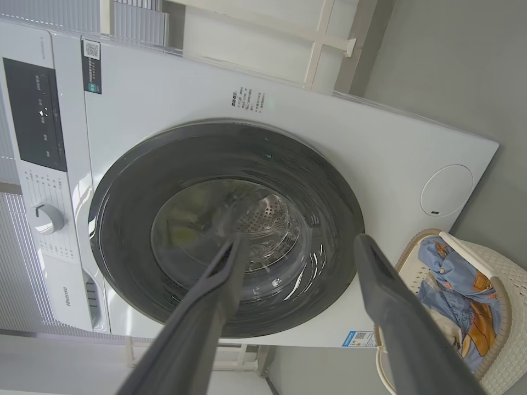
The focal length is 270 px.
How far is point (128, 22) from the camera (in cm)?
102.7
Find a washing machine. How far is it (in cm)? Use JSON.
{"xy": [181, 151], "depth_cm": 36.3}
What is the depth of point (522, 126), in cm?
44.3
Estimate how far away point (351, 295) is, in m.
0.594
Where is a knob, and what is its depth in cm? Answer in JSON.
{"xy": [45, 218], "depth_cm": 42.9}
